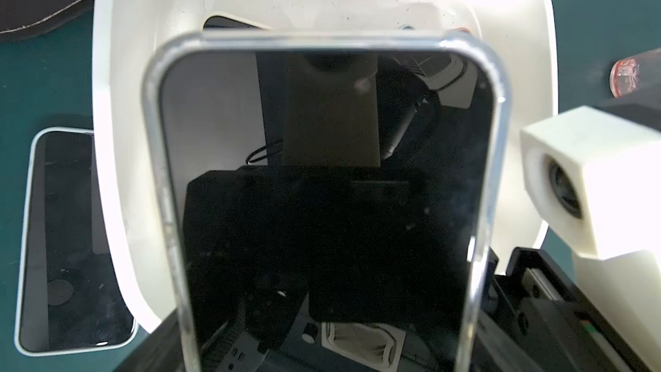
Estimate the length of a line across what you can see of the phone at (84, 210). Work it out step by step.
Physical size ≈ 15.2 cm
Edge pixels: (74, 352), (90, 130)
Apparent size = sqrt((90 - 74)^2 + (352 - 130)^2) = 223 px
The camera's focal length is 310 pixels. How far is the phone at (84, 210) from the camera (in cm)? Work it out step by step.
Distance = focal length * physical size / apparent size = 310 * 15.2 / 223 = 21.1 cm
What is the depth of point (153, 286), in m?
0.190
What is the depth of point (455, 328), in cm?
8.2
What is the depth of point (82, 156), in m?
0.224
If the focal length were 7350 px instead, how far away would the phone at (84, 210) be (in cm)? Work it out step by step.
Distance = focal length * physical size / apparent size = 7350 * 15.2 / 223 = 501.0 cm
